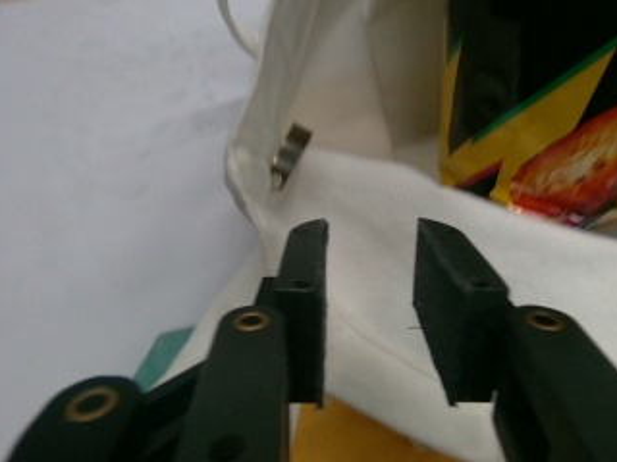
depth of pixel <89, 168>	0.21 metres
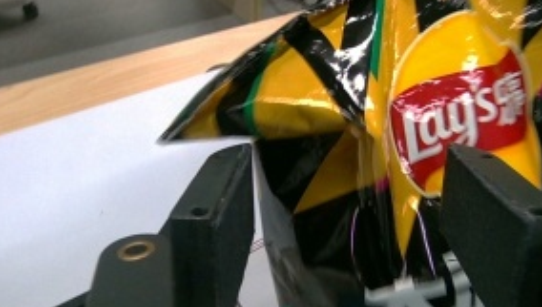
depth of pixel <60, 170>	0.30 metres
